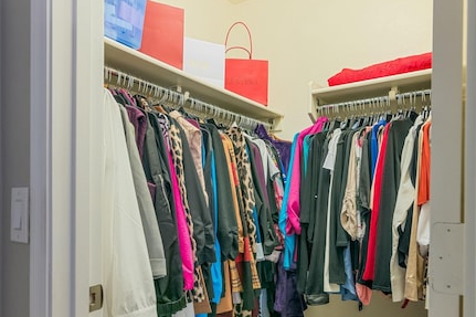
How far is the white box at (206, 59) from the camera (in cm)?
172.8
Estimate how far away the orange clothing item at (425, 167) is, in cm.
138.3
